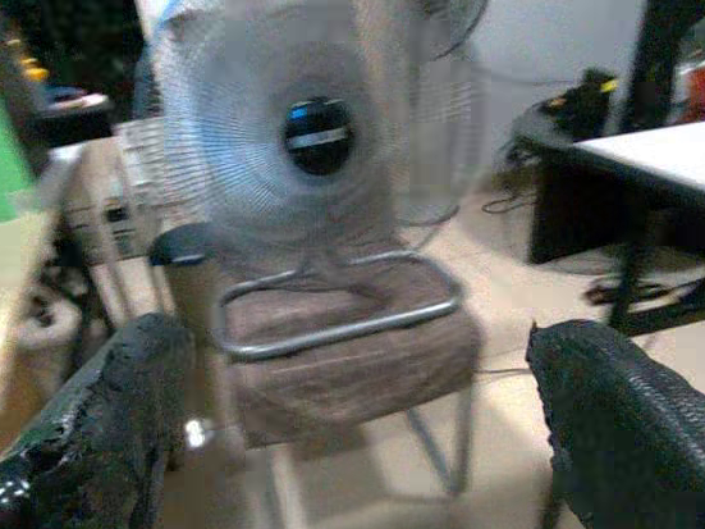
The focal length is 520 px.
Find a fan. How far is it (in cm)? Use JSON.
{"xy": [320, 127], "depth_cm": 63.7}
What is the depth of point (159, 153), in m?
0.671
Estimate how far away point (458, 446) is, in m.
0.895
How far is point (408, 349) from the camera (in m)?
0.739
